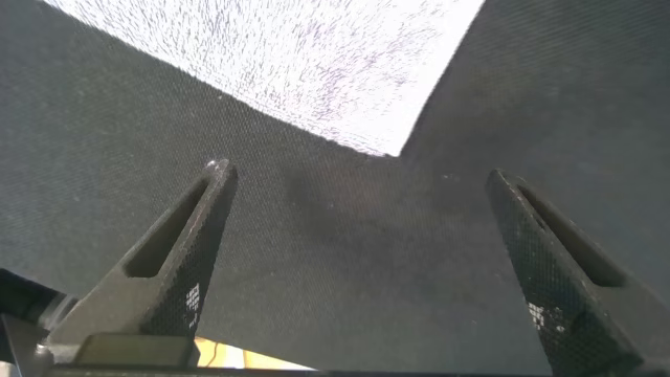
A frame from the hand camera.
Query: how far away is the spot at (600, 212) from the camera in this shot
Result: 184 mm.
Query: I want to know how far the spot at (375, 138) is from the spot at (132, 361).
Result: 127 mm.
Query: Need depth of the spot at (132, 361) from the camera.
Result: 59 mm.
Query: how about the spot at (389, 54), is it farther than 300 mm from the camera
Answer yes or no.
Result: No.
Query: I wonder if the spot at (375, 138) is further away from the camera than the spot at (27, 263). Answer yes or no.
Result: No.
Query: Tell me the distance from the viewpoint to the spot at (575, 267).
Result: 82 mm.
